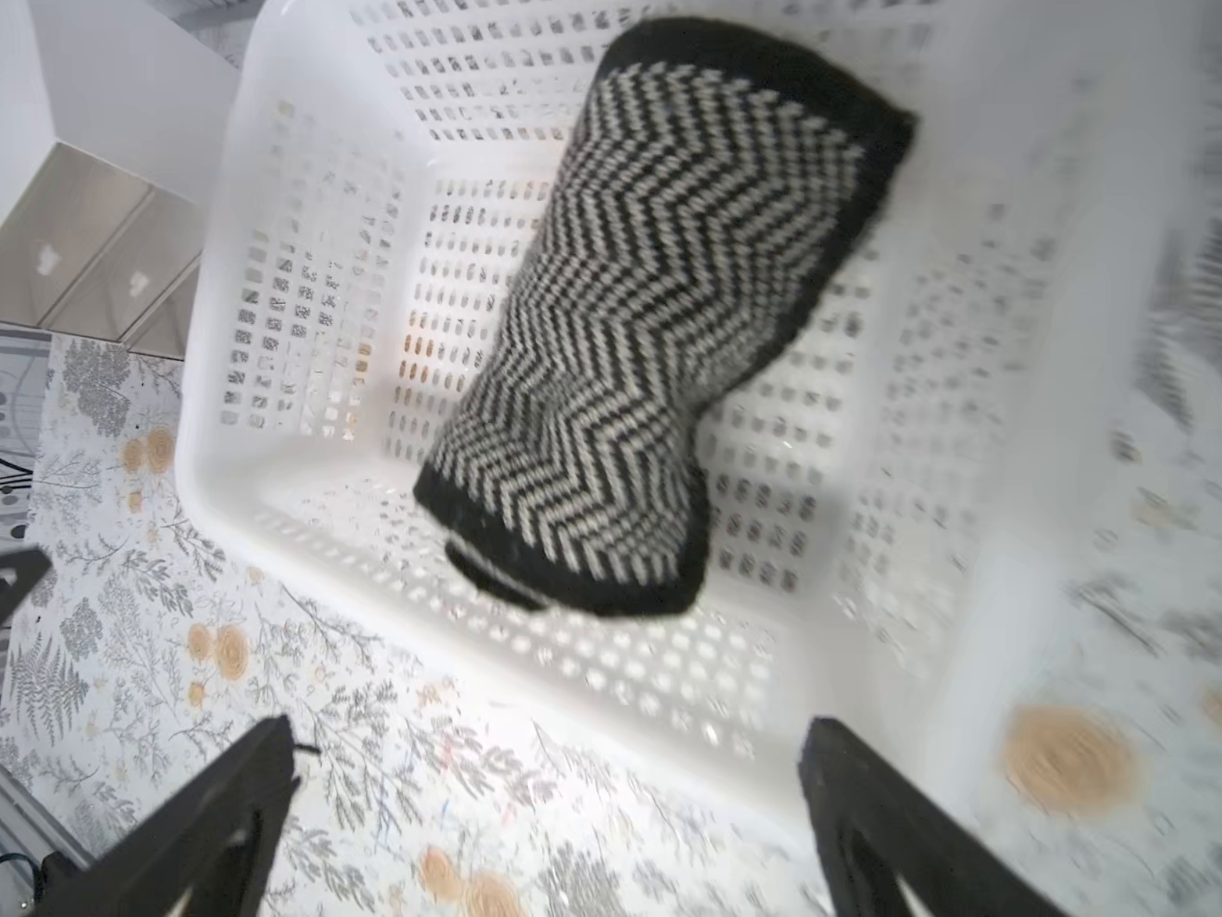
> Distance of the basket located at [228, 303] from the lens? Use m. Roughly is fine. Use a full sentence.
Measured from the camera, the basket located at [228, 303] is 0.28 meters away.
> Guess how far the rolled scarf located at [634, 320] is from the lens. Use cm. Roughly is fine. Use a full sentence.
In this image, the depth of the rolled scarf located at [634, 320] is roughly 19 centimeters.
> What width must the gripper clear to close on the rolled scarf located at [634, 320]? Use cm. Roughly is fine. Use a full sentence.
Width-wise, the rolled scarf located at [634, 320] comes in at 11 centimeters.
